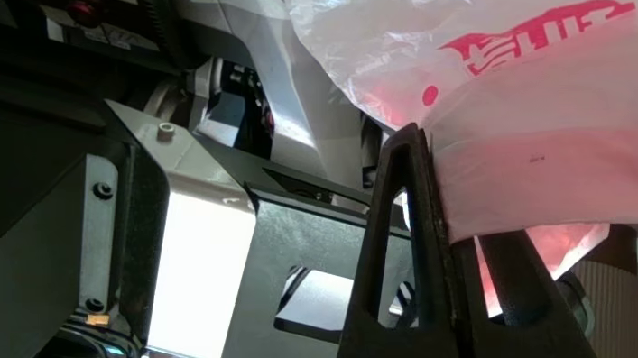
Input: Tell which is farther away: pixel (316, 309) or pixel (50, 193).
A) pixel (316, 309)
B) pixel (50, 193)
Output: A
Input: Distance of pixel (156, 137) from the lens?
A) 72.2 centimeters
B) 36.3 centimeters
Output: B
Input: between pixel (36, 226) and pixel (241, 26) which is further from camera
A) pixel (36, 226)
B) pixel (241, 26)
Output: B
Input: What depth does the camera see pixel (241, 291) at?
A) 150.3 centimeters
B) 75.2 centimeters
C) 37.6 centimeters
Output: C
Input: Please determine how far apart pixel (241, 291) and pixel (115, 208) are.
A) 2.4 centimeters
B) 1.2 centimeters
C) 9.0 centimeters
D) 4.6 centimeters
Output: C
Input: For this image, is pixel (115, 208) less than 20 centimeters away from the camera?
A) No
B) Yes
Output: A
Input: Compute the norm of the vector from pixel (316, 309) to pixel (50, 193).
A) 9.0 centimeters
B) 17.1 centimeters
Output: B
